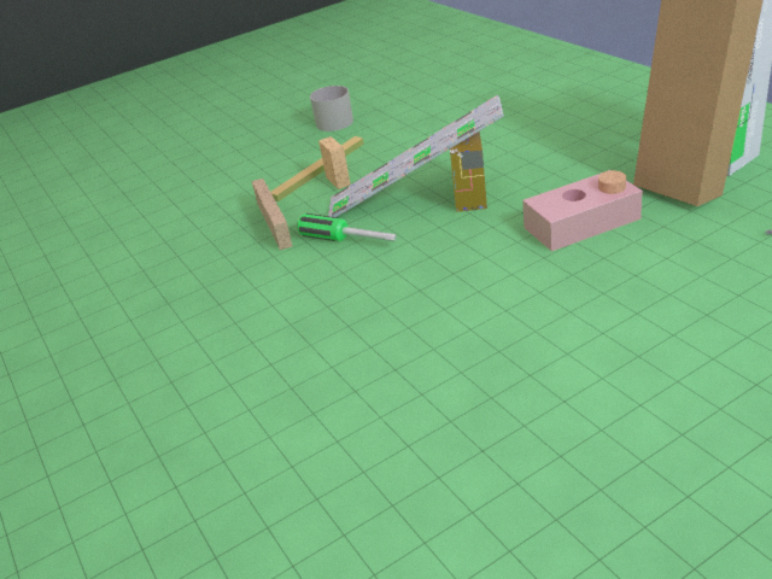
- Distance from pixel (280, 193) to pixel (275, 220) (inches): 4.4 inches
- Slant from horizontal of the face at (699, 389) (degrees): 0 deg
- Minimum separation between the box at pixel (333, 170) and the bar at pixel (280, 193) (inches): 0.6 inches
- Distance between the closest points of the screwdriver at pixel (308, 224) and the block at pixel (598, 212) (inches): 5.3 inches
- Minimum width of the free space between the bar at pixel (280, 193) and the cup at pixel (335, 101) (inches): 2.1 inches
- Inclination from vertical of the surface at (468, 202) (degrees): 0 deg
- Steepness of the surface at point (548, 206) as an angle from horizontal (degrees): 0 deg
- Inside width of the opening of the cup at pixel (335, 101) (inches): 2.1 inches
